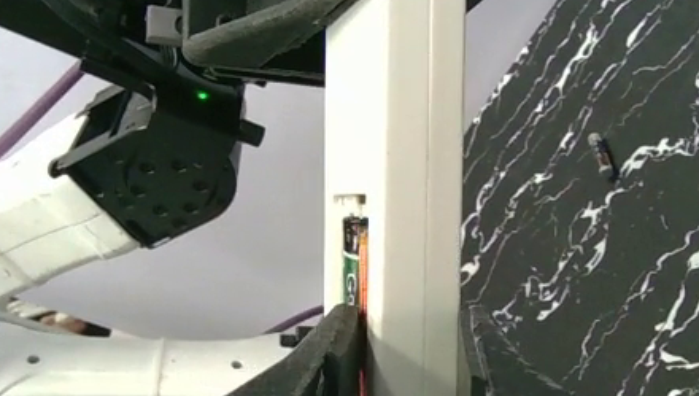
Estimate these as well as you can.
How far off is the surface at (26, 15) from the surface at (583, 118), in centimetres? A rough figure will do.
41 cm

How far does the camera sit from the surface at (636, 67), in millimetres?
521 mm

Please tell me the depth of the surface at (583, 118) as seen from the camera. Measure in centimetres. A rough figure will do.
55 cm

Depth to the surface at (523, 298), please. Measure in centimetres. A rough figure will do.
52 cm

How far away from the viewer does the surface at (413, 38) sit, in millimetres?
136 mm

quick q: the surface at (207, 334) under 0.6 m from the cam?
no

